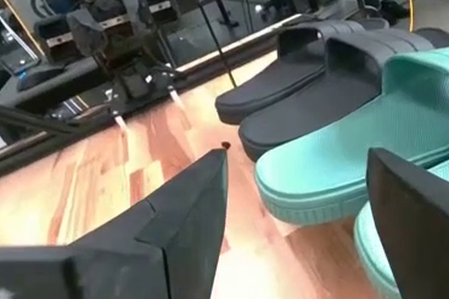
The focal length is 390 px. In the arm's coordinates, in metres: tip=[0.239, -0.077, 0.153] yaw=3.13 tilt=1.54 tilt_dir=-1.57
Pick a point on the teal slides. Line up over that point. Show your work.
Teal slides: at (403, 120)
Where the gripper would land: below the picture
Offset right in the picture ≈ 0.061 m
Offset up in the picture ≈ 0.160 m
Picture right, in the arm's axes = (cos(yaw), sin(yaw)) = (cos(3.13), sin(3.13)) = (-1.000, 0.012)
Picture up, in the arm's axes = (-sin(yaw), cos(yaw)) = (-0.012, -1.000)
Move = offset right × picture right + offset up × picture up = 0.061 × (-1.000, 0.012) + 0.160 × (-0.012, -1.000) = (-0.063, -0.159) m
Target = tip + move = (0.239, -0.077) + (-0.063, -0.159) = (0.176, -0.236) m
Distance to move = √((-0.063)² + (-0.159)²) = 0.171 m
Already lined up (within 0.02 m)? 0.171 ≥ 0.02, so no
